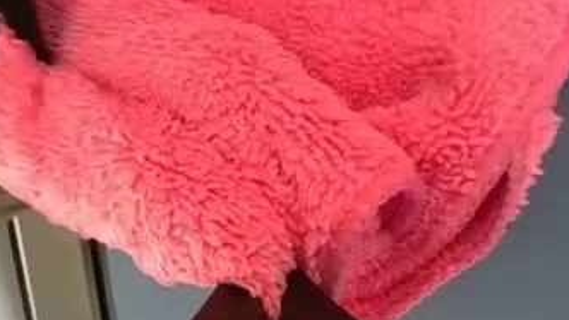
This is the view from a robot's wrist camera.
Q: Seen from the camera, which is farther off, the spot at <120, 293> or the spot at <477, 52>?
A: That's the spot at <120, 293>.
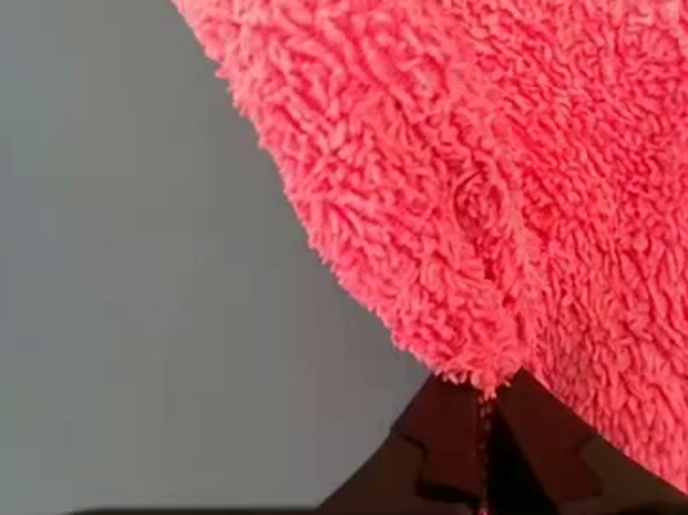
Q: Seen from the camera, which is farther off, the spot at <440, 489> or the spot at <167, 91>?
A: That's the spot at <167, 91>.
